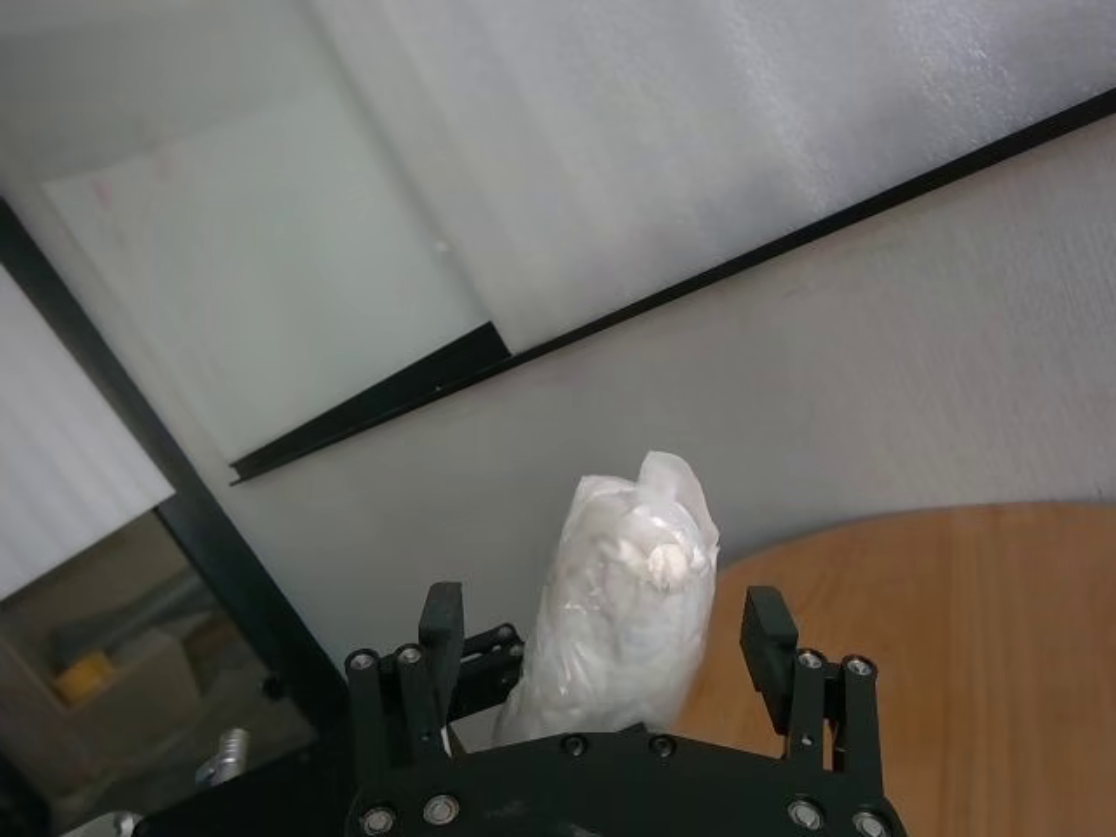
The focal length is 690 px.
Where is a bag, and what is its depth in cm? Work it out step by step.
Pixel: (621, 602)
Opposite edges: (542, 586), (705, 642)
Apparent size = √((705 - 542)² + (642 - 586)²) = 172 px
True size ≈ 4.7 cm
Depth = focal length · true size / apparent size = 690 · 4.7 / 172 = 18.9 cm
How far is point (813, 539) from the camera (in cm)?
59.4
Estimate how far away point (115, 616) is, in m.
2.48
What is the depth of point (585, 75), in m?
0.52
